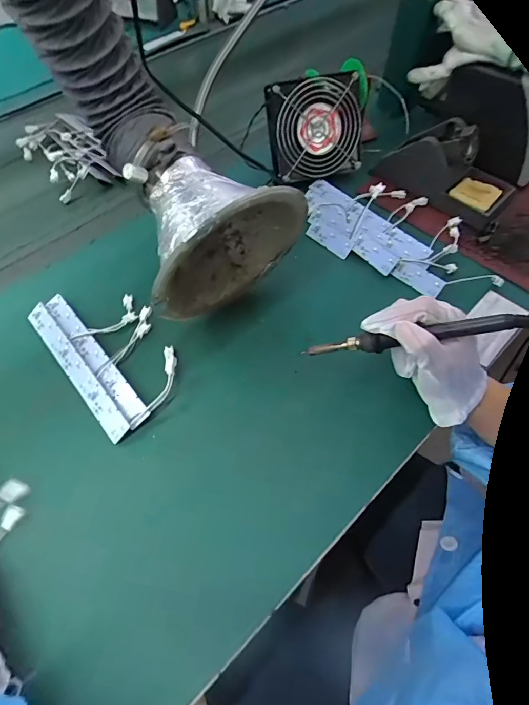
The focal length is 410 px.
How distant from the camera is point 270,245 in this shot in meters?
0.451

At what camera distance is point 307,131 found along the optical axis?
0.545m

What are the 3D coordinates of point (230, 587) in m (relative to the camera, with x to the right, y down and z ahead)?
(-0.033, 0.228, 0.393)

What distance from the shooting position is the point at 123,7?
86.1 cm

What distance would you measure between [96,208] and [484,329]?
51.6 cm

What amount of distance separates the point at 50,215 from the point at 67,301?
17.5 centimetres

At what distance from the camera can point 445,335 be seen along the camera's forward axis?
0.337 m

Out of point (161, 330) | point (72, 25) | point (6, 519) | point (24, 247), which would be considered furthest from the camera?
point (24, 247)

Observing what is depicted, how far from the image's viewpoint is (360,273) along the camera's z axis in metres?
0.499

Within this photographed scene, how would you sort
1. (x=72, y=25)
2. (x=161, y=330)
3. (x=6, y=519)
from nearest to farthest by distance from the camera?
(x=72, y=25) < (x=6, y=519) < (x=161, y=330)

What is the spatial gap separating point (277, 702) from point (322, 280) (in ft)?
1.696

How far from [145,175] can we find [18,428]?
10.86 inches

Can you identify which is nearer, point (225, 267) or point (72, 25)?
point (72, 25)

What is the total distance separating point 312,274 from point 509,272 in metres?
0.242

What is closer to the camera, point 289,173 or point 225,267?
point 225,267

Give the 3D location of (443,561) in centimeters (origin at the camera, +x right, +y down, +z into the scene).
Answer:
(21.1, 24.6, 47.8)

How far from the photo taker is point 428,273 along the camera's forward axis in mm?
484

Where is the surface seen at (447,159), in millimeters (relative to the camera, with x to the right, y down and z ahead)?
(238, -251, 528)

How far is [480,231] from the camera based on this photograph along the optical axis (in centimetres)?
54.0

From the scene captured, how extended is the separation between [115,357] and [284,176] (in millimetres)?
334

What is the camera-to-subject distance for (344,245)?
1.693 ft

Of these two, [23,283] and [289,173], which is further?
[289,173]

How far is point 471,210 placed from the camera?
1.760ft
